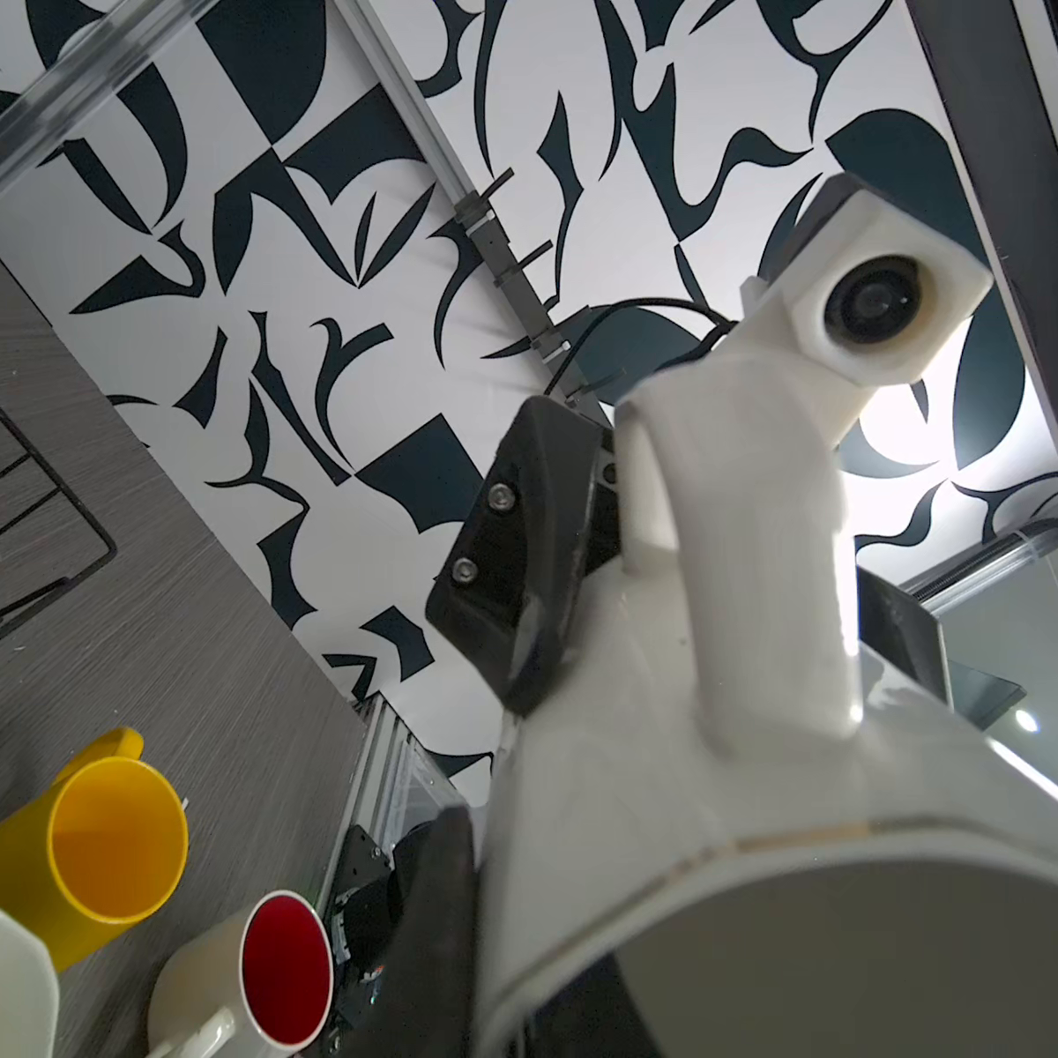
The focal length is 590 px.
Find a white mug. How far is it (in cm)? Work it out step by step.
Pixel: (240, 1001)
Edges: (160, 974), (331, 974)
Apparent size = 331 - 160 = 171 px
Real size ≈ 10.9 cm
Depth = focal length · real size / apparent size = 590 · 10.9 / 171 = 37.6 cm
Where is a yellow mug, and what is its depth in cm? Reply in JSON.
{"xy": [87, 875], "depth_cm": 35.2}
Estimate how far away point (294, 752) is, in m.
0.622
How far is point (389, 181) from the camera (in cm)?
65.8
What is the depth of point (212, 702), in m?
0.555
